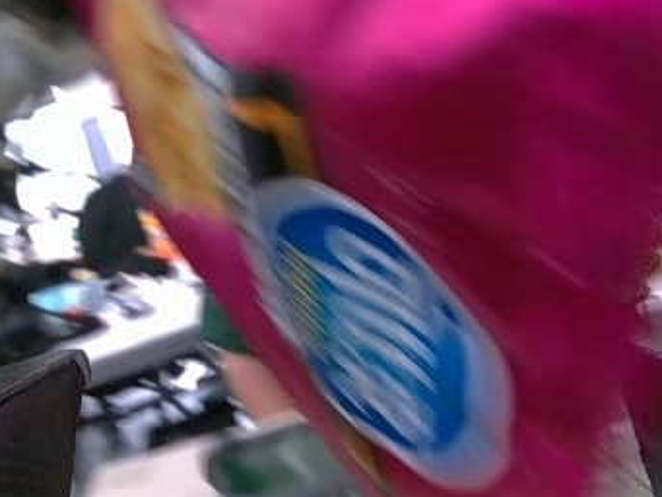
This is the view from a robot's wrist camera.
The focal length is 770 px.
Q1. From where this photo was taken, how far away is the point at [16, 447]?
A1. About 7.3 cm

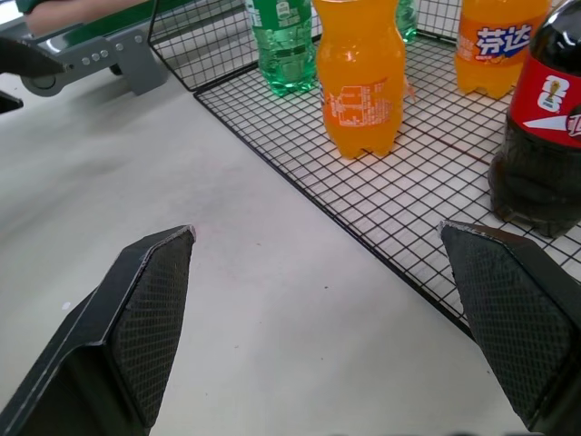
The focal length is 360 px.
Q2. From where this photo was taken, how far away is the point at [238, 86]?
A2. About 40.3 cm

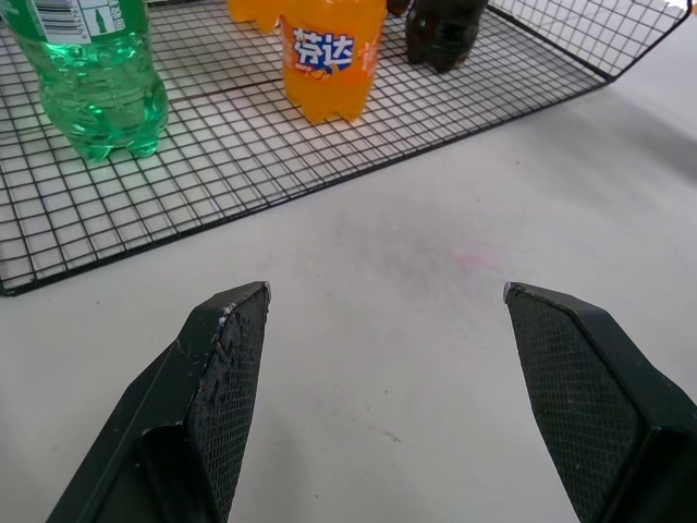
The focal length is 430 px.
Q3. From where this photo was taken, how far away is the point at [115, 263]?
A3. About 18.6 cm

